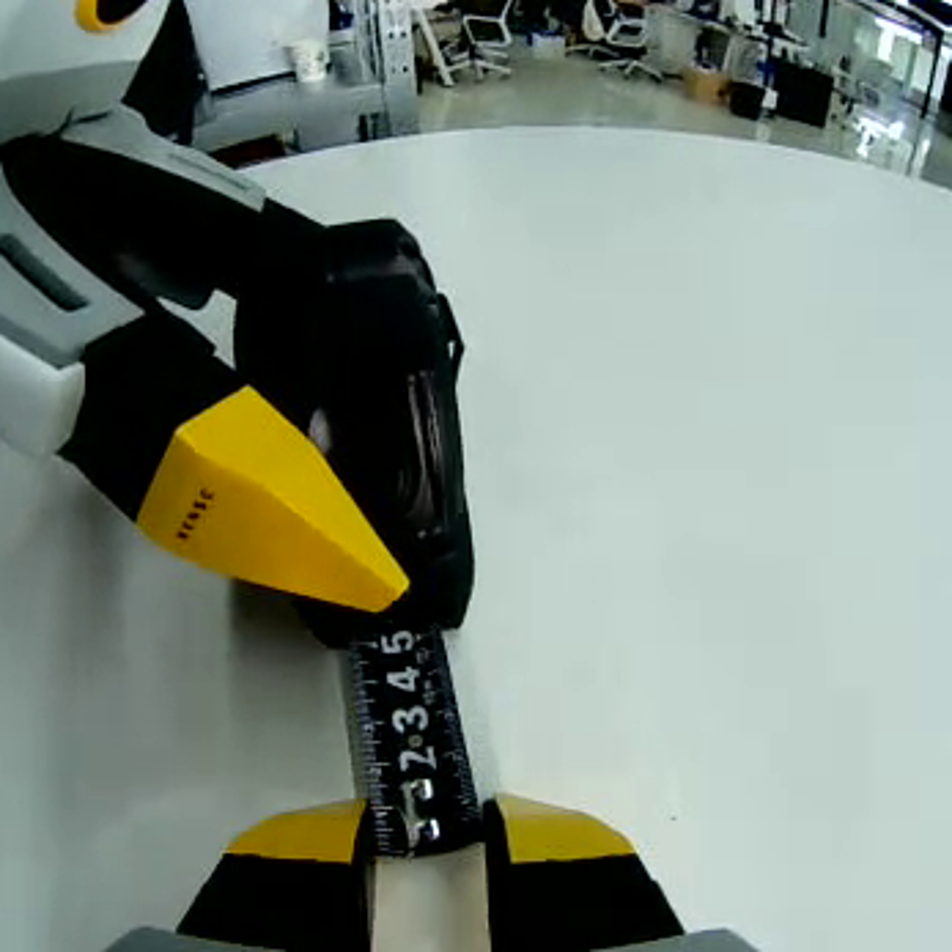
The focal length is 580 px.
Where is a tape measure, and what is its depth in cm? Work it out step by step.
Location: (407, 739)
Endpoints: (356, 755), (463, 731)
Span in pixels = sqrt((463 - 356)**2 + (755 - 731)**2) = 110 px
True span ~ 2.5 cm
Distance from the camera = focal length * true span / span in pixels = 580 * 2.5 / 110 = 13.2 cm
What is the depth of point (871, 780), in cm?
11.1
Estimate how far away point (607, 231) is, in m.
0.280
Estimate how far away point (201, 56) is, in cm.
78.2
